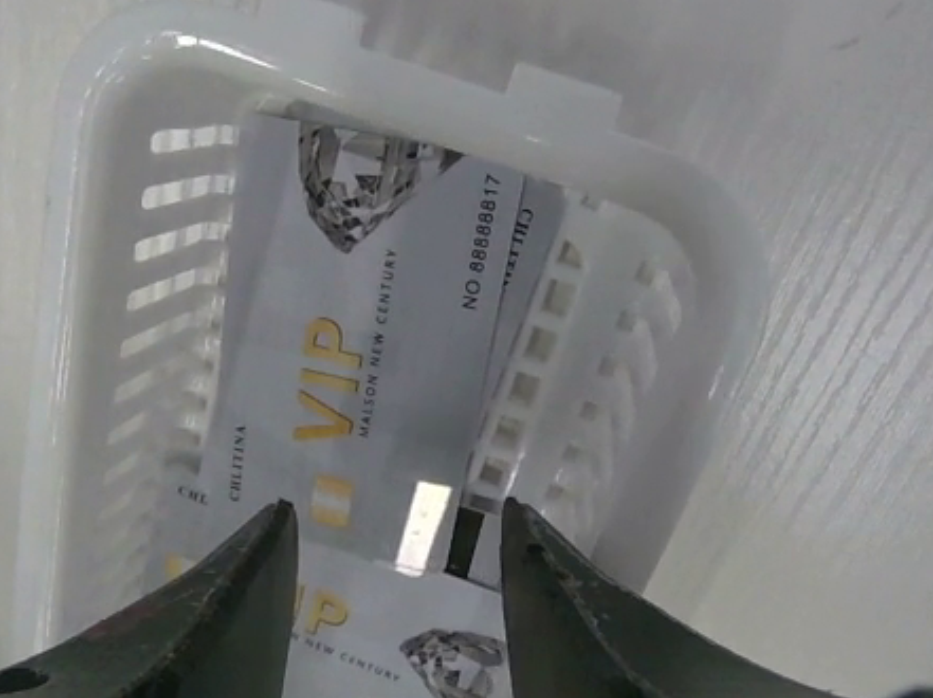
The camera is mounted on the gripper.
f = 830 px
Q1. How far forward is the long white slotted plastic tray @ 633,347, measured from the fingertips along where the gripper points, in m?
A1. 0.02 meters

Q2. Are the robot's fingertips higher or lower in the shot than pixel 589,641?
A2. higher

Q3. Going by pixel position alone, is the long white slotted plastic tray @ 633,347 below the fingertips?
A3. no

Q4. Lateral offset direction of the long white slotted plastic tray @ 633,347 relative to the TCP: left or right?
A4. right

